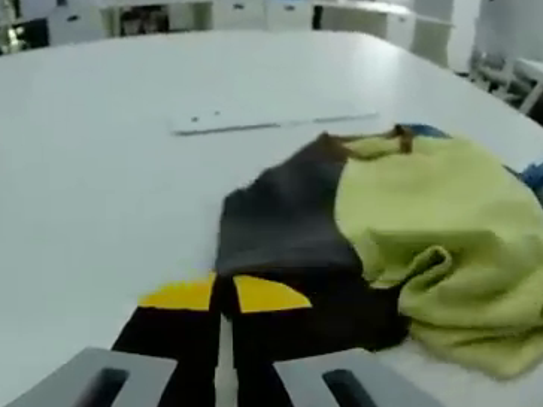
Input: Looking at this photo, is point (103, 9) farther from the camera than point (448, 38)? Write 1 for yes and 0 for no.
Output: 0
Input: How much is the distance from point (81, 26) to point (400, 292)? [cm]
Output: approx 224.1 centimeters
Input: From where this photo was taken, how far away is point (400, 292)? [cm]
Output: Roughly 18.7 centimeters from the viewpoint.
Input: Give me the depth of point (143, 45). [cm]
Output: Depth: 69.5 centimeters.
